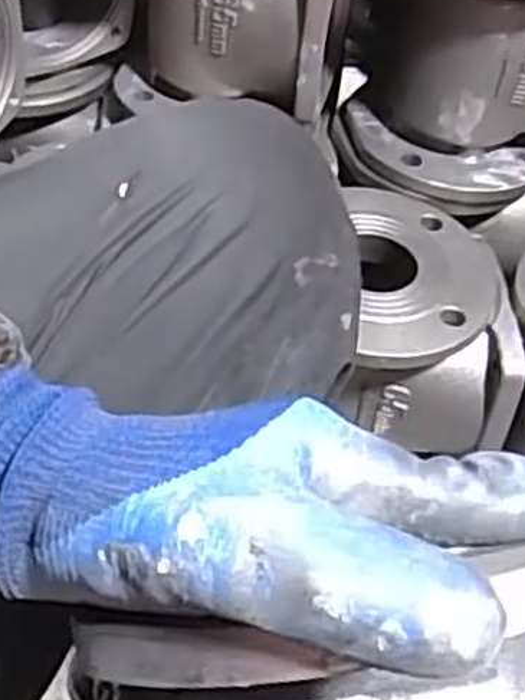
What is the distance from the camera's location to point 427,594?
21.3 cm

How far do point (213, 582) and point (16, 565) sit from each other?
0.063 metres

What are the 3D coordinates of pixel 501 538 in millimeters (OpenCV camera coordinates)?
(63, 48, 262)

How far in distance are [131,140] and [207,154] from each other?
3.0 centimetres

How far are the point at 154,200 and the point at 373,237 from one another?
1.419 ft

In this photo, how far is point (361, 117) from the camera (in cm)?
80.0

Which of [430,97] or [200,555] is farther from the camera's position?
[430,97]

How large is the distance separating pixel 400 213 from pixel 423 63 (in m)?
0.117

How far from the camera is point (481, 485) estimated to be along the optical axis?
262 mm

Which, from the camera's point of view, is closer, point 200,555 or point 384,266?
point 200,555

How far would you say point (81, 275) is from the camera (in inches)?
12.45

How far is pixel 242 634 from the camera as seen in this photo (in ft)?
0.765

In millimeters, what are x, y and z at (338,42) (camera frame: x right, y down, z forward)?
(64, -257, 779)

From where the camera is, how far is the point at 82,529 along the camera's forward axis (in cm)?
24.0

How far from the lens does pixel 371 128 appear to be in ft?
2.591

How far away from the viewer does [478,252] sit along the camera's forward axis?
740 mm

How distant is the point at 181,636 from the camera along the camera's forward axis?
0.242m

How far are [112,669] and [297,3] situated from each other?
21.31 inches

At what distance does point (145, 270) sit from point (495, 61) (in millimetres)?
469

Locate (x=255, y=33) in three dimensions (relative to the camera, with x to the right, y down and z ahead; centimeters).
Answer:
(-0.5, -24.3, 71.4)
